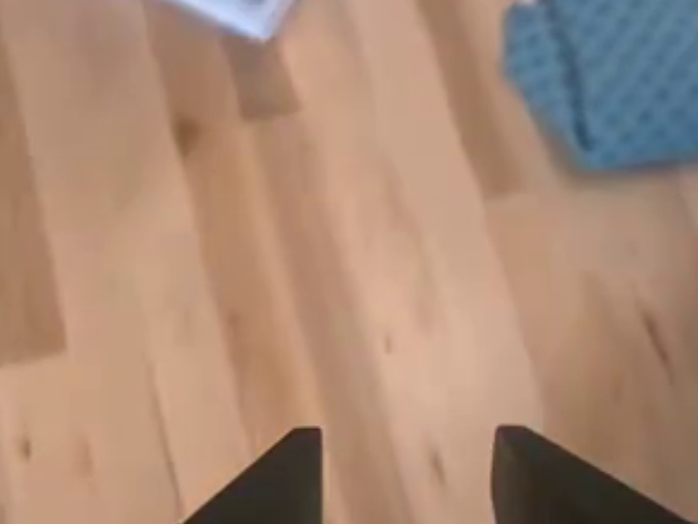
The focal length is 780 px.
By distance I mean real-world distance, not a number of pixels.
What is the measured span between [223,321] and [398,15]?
23.6 centimetres

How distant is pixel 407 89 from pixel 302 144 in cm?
7.9

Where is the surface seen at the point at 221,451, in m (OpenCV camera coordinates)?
(-0.074, 0.108, 0.437)

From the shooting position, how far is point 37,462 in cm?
42.6

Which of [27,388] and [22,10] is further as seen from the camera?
[22,10]

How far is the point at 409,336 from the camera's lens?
467 mm

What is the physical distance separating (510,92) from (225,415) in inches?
10.91

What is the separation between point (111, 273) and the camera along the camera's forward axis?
1.516 feet

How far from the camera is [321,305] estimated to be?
0.47 m

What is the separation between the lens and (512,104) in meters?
0.52

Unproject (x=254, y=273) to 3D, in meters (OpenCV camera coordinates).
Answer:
(-0.057, 0.008, 0.470)

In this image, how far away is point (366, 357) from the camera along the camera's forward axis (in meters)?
0.46

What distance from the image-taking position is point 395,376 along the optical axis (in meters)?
0.46

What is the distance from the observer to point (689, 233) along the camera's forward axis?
50.2 centimetres

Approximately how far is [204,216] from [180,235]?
1.9 cm

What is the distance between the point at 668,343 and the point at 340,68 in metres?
0.27

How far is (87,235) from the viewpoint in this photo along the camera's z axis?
0.47 metres

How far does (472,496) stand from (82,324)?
249mm

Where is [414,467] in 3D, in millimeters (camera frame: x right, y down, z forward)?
(38, 119, 444)

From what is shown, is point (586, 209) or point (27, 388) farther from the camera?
point (586, 209)
